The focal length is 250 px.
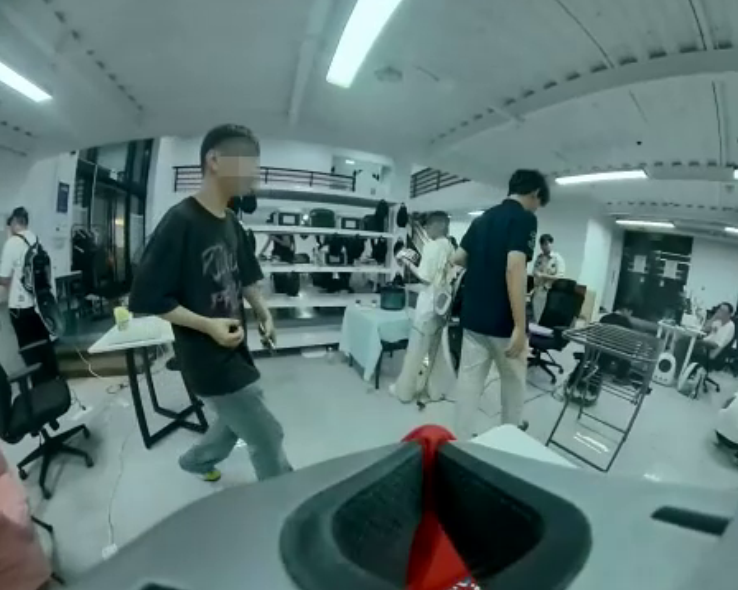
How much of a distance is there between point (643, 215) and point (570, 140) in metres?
3.128

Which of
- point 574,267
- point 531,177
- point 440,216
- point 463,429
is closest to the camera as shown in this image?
point 531,177

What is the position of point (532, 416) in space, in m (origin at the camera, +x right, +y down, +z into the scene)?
(1.343, 1.016, 1.633)

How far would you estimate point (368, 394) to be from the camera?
6.891 ft

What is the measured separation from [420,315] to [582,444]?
1598mm

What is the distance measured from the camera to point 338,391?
7.063 ft

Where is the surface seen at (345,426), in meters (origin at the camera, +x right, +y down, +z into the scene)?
(-0.203, 0.947, 1.691)

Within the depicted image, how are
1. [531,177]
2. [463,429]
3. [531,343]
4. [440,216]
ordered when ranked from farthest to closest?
[531,343] > [440,216] > [463,429] > [531,177]

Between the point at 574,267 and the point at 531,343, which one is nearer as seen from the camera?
the point at 531,343

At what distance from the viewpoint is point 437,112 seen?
249.5cm

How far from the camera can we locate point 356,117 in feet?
9.223

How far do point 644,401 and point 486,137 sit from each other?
146.38 inches

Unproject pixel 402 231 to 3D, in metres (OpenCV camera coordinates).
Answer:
(0.393, -0.775, 2.980)

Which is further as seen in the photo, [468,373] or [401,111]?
[401,111]

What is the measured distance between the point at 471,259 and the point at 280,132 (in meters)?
3.215

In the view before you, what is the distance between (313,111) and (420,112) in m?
1.239

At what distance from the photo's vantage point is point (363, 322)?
2195 millimetres

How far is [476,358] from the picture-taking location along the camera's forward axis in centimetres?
124.7

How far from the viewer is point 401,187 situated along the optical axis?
345.2 cm

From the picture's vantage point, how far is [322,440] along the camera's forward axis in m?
1.538

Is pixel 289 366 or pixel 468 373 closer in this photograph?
pixel 468 373

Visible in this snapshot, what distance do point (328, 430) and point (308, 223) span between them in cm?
216.8

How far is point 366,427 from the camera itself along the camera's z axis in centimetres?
167.3
